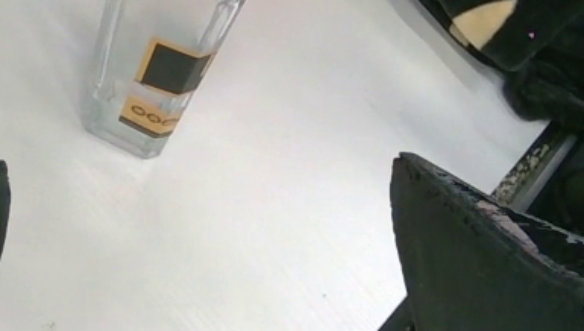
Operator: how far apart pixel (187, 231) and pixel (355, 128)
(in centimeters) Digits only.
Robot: 16.8
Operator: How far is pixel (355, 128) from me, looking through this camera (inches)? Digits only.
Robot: 21.1
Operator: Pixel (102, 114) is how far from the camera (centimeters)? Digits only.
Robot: 41.6
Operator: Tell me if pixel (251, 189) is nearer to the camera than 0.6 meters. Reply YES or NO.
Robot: YES
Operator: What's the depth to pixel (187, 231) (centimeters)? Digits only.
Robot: 44.5
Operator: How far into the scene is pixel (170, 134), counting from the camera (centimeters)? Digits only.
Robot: 42.2
